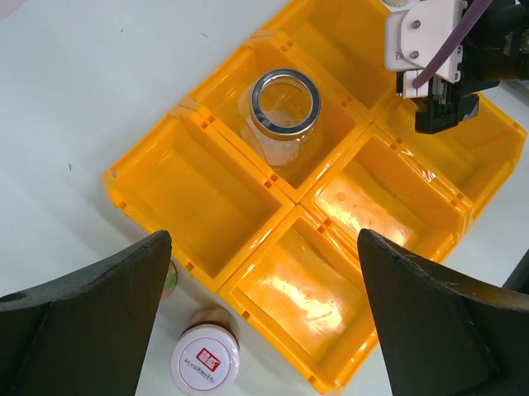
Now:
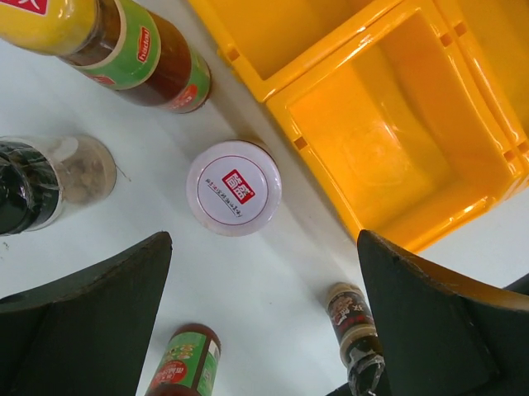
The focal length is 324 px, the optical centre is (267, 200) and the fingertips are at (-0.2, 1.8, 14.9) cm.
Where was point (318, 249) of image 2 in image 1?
[285, 383]
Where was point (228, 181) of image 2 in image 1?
[200, 357]
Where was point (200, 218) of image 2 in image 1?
[184, 390]
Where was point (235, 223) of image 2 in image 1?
[210, 387]
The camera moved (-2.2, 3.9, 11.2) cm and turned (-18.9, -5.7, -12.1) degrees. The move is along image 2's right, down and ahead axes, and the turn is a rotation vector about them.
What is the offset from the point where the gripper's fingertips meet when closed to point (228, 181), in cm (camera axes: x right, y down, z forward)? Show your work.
In image 1: (200, 357)
Lens distortion: small
Without the rotation = (200, 357) rotated by (18.9, 5.7, 12.1) degrees = (220, 227)
Parallax in y = 227 - 181 = 46 px
Pixels from centre = 227 - 200 = 27 px
Depth = (focal length × move down - pixels from centre × move ahead) / parallax = (324 × 3.9 - 27 × 11.2) / 46 = (1263.6 - 302.4) / 46 = 961.2 / 46 = 20.9 cm
Right of the camera = (x - centre x) × depth / focal length = (228 - 267) × 20.9 / 324 = -2.5 cm
Down from the camera = (y - centre y) × depth / focal length = (181 - 200) × 20.9 / 324 = -1.2 cm
From the fingertips = (right, down, depth) - fingertips = (-2.5, -1.2, 20.9) - (-0.2, 1.8, 14.9) = (-2.3, -3.0, 6.0) cm
Between the fingers? no
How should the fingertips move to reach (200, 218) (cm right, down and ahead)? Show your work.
In image 1: (184, 390)
Lens distortion: small, but the point shifts too little to triangulate reliably
Depth by eye ≈ 20.8 cm
Right of the camera = (x - centre x) × depth / focal length = (200 - 267) × 20.8 / 324 = -4.3 cm
Down from the camera = (y - centre y) × depth / focal length = (218 - 200) × 20.8 / 324 = 1.2 cm
From the fingertips = (right, down, depth) - fingertips = (-4.3, 1.2, 20.8) - (-0.2, 1.8, 14.9) = (-4.1, -0.6, 5.9) cm
Between the fingers? no
